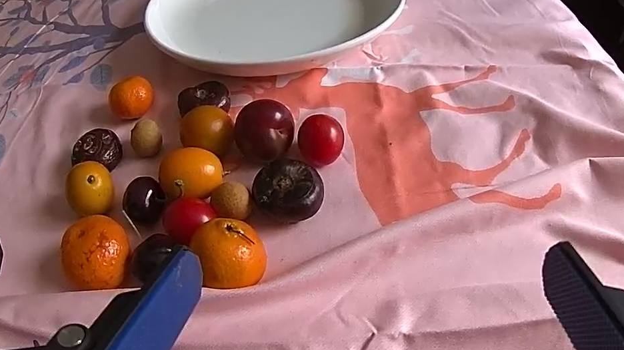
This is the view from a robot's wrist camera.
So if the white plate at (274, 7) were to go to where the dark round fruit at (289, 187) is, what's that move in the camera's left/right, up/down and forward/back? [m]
0.054 metres to the right, 0.158 metres down and 0.169 metres back
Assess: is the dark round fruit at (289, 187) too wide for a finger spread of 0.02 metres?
yep
